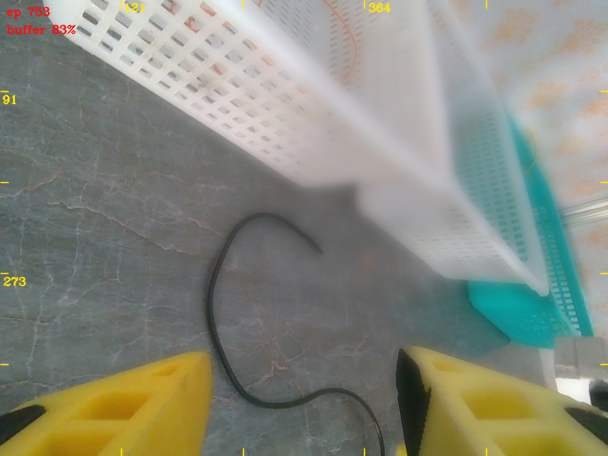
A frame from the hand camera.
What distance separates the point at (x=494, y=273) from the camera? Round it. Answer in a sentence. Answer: The camera is separated from the point at (x=494, y=273) by 39 cm.
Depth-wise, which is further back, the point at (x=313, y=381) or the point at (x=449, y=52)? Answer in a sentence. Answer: Looking at the point at (x=313, y=381) and the point at (x=449, y=52), the one further back is the point at (x=449, y=52).
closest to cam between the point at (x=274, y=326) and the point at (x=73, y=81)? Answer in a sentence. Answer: Comparing how far the point at (x=274, y=326) and the point at (x=73, y=81) are from the camera, the nearer is the point at (x=73, y=81).
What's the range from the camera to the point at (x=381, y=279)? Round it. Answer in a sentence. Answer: Seen from the camera, the point at (x=381, y=279) lies at a depth of 36 cm.
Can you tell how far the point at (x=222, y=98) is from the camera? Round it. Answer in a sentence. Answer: Along the camera's viewing axis, the point at (x=222, y=98) is 20 cm out.
